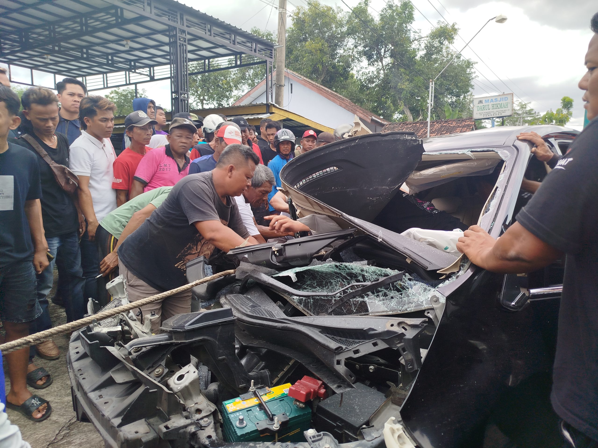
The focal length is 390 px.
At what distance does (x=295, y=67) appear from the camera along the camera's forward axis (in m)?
28.3

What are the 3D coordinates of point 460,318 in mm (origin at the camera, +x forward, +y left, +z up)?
(1547, -643, -375)

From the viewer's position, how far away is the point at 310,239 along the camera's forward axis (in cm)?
235

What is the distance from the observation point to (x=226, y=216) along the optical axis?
3020 mm

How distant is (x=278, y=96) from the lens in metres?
12.6

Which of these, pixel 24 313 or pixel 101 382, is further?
pixel 24 313

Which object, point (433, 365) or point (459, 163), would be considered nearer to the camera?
point (433, 365)

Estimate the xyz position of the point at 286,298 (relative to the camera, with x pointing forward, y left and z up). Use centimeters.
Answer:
(200, 6, -38)

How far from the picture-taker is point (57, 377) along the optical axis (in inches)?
124

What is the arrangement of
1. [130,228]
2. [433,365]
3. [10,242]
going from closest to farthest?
[433,365] < [10,242] < [130,228]

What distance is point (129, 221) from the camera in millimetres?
3256

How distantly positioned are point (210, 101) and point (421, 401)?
30.8 m

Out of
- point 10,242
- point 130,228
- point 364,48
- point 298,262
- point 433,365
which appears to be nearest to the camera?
point 433,365

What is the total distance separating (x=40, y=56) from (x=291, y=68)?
18.5m

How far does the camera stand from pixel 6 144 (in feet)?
8.95

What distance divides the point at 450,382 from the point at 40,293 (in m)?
3.16

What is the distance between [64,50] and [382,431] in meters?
15.1

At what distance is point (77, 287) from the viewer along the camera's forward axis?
3533 mm

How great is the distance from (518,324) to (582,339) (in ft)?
1.89

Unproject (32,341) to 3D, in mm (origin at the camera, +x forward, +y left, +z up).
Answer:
(1624, 1110, -492)

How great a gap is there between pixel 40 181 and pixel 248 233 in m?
1.71

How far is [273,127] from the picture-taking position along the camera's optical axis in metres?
6.36

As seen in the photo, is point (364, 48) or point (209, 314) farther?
point (364, 48)
